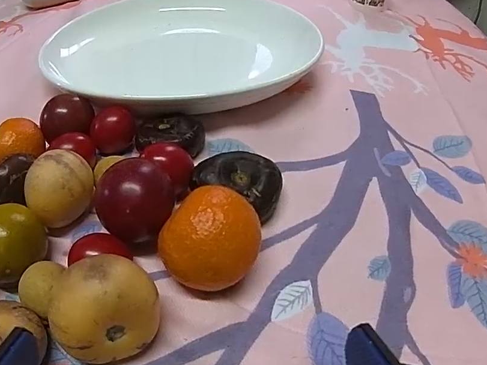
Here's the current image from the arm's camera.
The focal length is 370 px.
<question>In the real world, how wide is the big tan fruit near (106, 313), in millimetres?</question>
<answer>Around 43 mm.</answer>
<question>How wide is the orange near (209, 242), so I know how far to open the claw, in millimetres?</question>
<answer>Around 40 mm.</answer>
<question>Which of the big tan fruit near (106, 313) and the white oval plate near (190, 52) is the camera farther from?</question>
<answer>The white oval plate.</answer>
